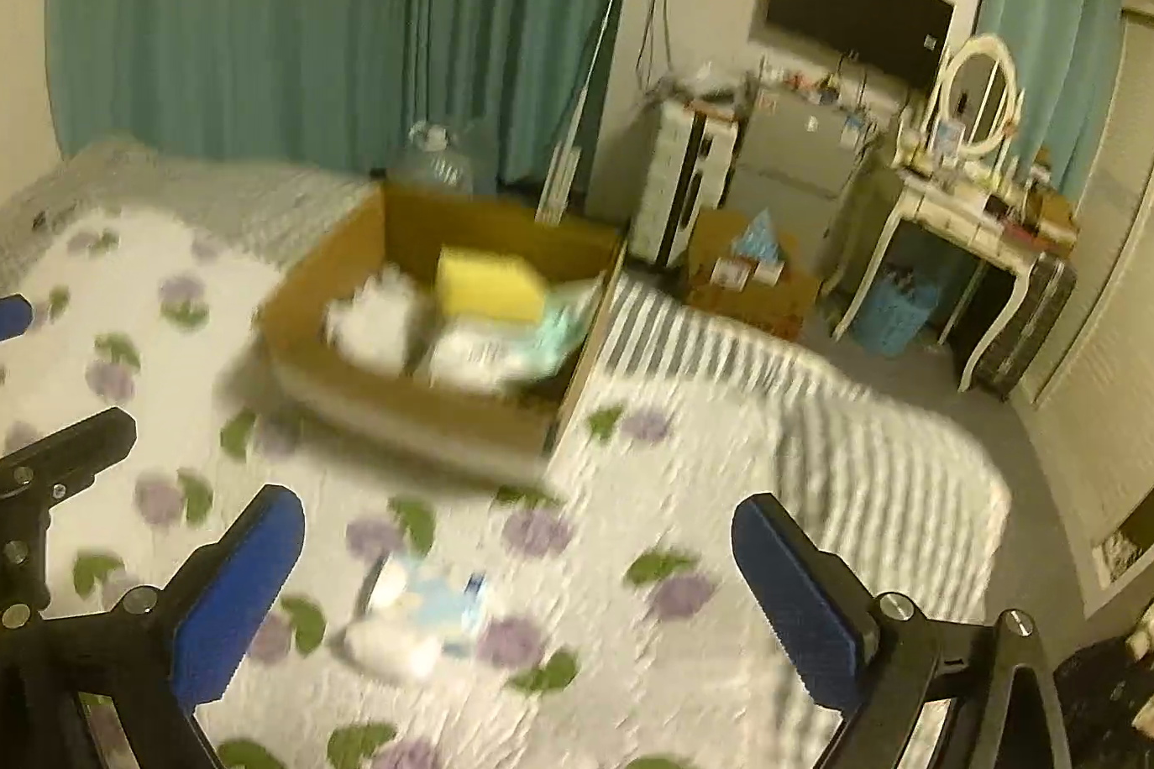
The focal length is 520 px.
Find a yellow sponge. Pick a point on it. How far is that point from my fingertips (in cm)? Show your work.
Where the fingertips would meet: at (523, 484), depth ≈ 12.9 cm
Yellow sponge: at (476, 284), depth ≈ 34.2 cm
Ahead = object depth - fingertip depth = 34.2 - 12.9 = 21.3 cm
Right of the fingertips ≈ -2.9 cm
Down from the fingertips ≈ -7.4 cm
Distance = √(ahead² + right² + down²) = √(21.3² + (-2.9)² + (-7.4)²) = 22.7 cm
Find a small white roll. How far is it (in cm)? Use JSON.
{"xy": [392, 651], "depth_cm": 27.6}
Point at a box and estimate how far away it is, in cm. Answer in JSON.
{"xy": [504, 439], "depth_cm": 31.8}
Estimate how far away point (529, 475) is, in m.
0.349
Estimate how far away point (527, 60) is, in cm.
193.3
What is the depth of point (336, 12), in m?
1.487
